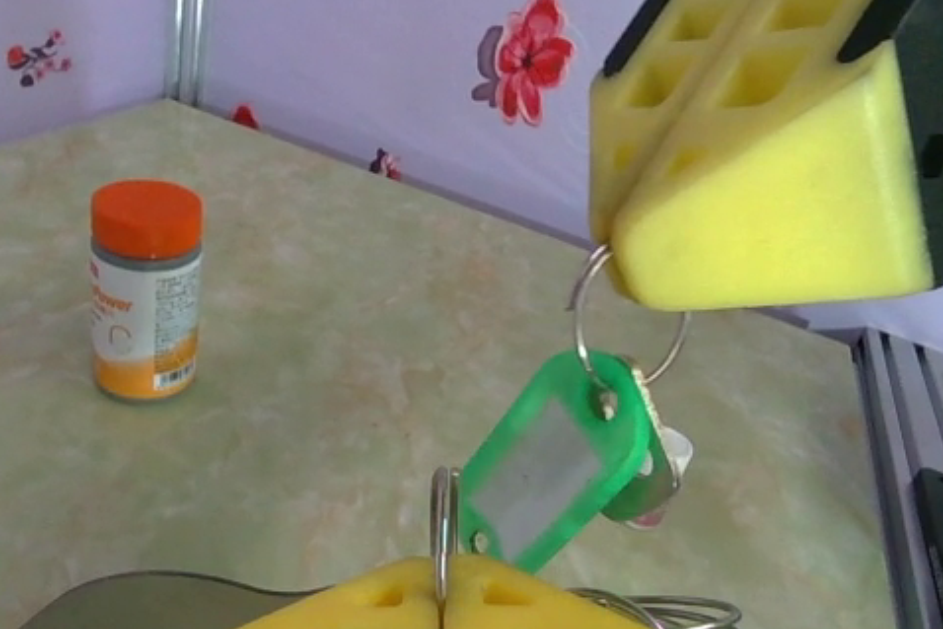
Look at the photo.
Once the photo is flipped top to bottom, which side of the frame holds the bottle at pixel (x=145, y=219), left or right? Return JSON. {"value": "left"}
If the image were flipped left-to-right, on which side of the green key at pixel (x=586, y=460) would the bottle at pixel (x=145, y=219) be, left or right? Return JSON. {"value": "right"}
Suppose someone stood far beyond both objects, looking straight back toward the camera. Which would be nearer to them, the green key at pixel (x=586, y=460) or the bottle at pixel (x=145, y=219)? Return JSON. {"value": "the bottle"}
